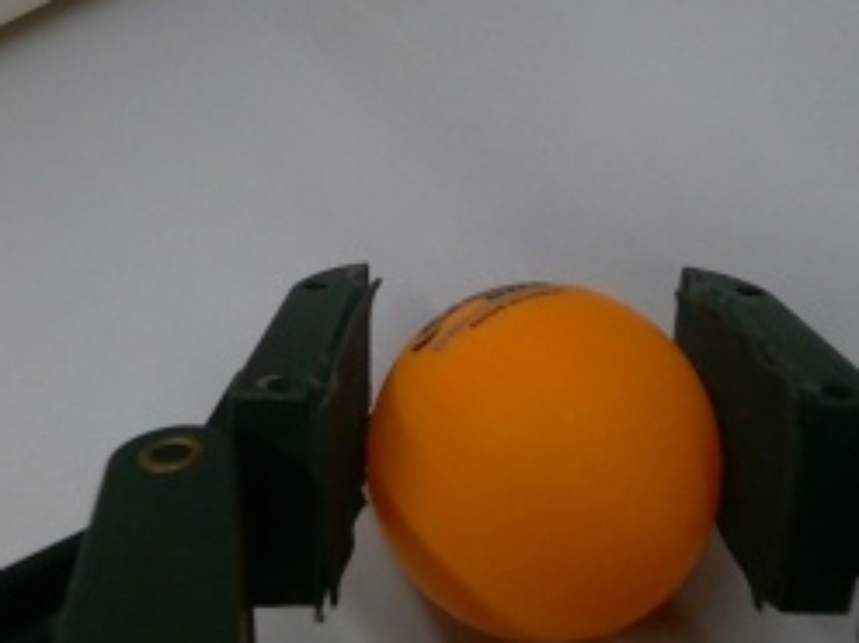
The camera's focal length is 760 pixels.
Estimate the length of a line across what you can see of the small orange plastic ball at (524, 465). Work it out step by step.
Real size ≈ 3.6 cm
Endpoints: (370, 465), (721, 465)
Size in the image = 721 - 370 = 351 px
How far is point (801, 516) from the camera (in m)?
0.068
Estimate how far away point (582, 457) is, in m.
0.070
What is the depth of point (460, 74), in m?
0.157
